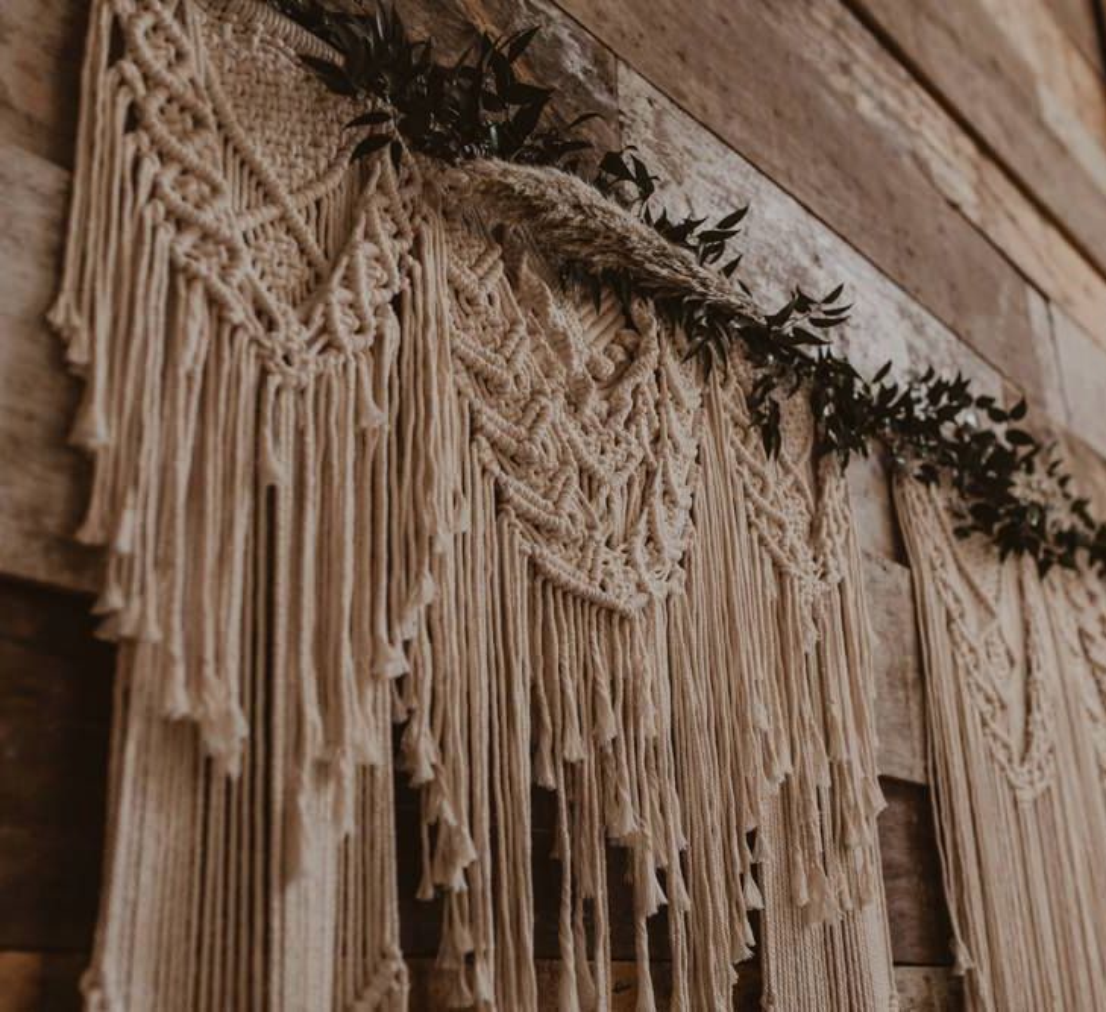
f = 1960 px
(1) please estimate depth for the horizontal wood panel near (914, 877)
(Unit: mm) Answer in JSON.
Solution: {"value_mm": 1467}
(2) What's farther from the viewpoint: the spot at (120, 12) or the weathered wood plank near (897, 672)? Answer in JSON.
Solution: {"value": "weathered wood plank near (897, 672)"}
(3) From the camera, how far is the spot at (176, 354)? (Unit: mm) Answer in JSON.
Solution: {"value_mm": 1037}
(4) How far away from the viewer does the spot at (119, 346) sit? (Unit: mm) Answer in JSON.
Solution: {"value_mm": 1021}
(5) i need the depth for the spot at (829, 795)
(Unit: mm) Answer in JSON.
Solution: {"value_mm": 1341}
